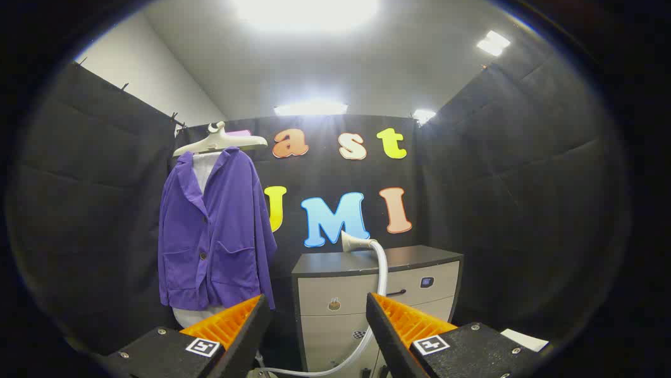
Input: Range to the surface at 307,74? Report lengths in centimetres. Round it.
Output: 253 cm.
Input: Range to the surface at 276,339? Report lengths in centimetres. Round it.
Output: 76 cm.
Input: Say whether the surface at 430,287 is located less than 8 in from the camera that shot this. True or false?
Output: False.
